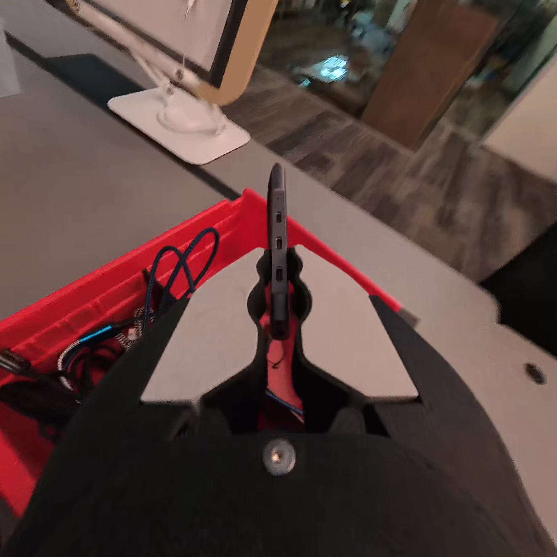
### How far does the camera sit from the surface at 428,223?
184.1 cm

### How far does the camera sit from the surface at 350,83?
260.8 cm

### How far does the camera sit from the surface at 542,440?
38.6 cm

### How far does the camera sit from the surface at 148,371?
7.2 cm

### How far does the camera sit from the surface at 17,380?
21.0 cm

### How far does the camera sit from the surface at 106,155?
42.1 cm

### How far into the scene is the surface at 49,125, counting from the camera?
42.3 cm

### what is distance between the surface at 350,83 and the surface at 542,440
312.6 cm

